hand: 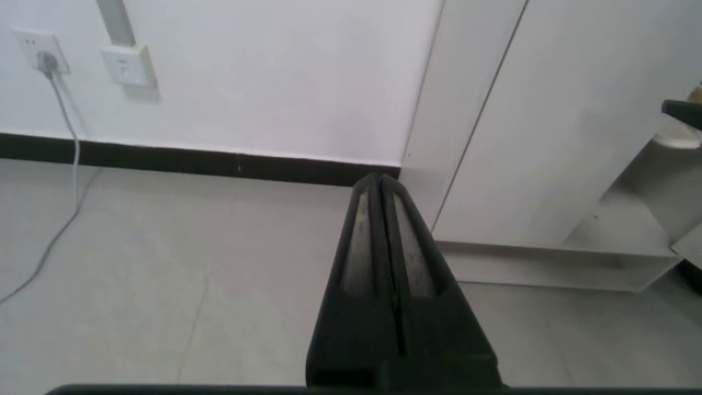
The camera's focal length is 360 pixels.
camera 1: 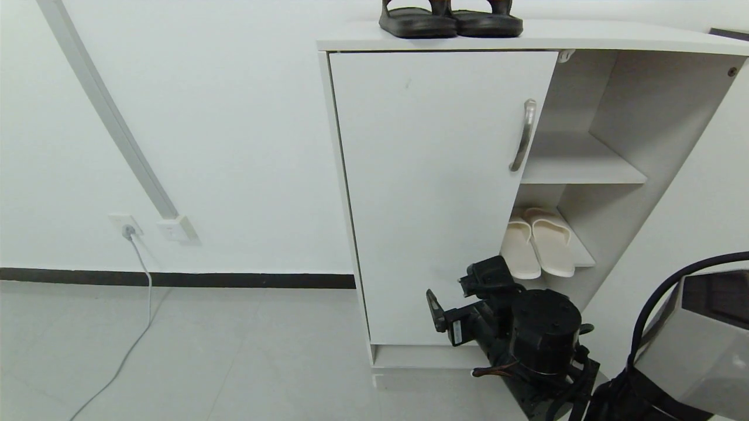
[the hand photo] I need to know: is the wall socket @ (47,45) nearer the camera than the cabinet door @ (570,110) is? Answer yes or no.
no
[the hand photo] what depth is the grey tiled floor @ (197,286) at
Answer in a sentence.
The depth at the grey tiled floor @ (197,286) is 55.3 cm.
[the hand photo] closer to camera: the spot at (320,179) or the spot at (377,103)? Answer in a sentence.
Of the spot at (320,179) and the spot at (377,103), nearest the camera position is the spot at (377,103).
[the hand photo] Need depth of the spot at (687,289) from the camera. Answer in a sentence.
The spot at (687,289) has a depth from the camera of 67.0 cm.
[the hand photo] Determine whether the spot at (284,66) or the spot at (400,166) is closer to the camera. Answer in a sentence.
Out of the spot at (284,66) and the spot at (400,166), closest to the camera is the spot at (284,66).
